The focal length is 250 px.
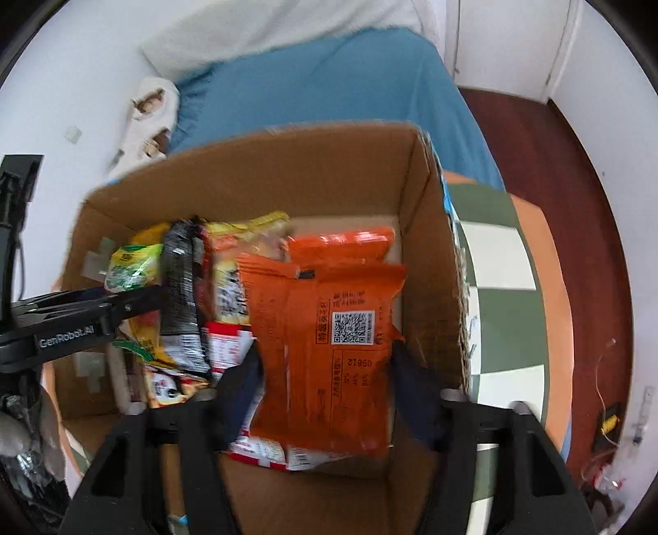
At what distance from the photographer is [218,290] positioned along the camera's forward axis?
0.186 m

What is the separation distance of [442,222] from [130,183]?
0.244 meters

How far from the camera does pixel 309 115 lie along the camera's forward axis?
2.347ft

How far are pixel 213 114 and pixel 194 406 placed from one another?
3.793 ft

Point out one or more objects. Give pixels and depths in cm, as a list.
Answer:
- orange snack pack (329, 342): 11.6 cm
- candy bag (132, 268): 20.0 cm

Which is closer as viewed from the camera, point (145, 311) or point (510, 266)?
point (145, 311)

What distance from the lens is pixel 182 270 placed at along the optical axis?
0.200 m

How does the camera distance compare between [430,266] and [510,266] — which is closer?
[430,266]

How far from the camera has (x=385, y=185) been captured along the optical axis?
0.581 feet

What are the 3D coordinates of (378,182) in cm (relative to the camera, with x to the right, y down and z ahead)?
(3.7, -7.0, 17.4)

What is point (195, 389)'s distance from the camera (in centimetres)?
18.0

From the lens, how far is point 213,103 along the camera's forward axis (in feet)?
2.809

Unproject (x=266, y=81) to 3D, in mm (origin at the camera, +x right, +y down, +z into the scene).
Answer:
(-258, -835, 815)

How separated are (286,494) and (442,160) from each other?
0.706 m

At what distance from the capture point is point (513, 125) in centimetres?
102.2

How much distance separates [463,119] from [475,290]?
687 millimetres

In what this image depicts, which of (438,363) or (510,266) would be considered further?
(510,266)

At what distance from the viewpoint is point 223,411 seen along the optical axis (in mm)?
69
